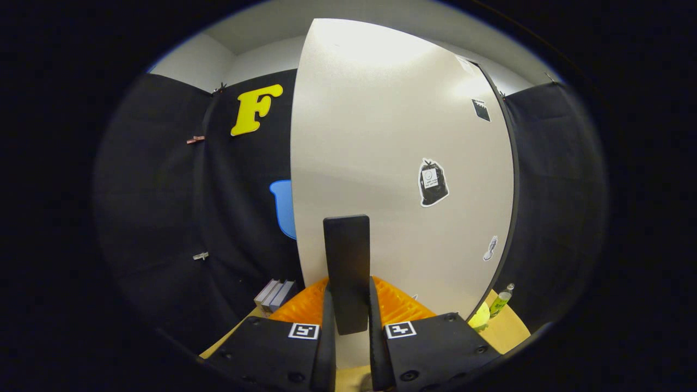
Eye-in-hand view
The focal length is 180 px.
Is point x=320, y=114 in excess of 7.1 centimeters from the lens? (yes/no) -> Yes.
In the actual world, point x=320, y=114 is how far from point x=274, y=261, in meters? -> 0.628 meters.
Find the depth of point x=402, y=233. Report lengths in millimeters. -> 146 millimeters.
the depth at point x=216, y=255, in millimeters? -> 513 millimeters.
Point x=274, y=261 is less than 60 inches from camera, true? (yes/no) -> Yes.
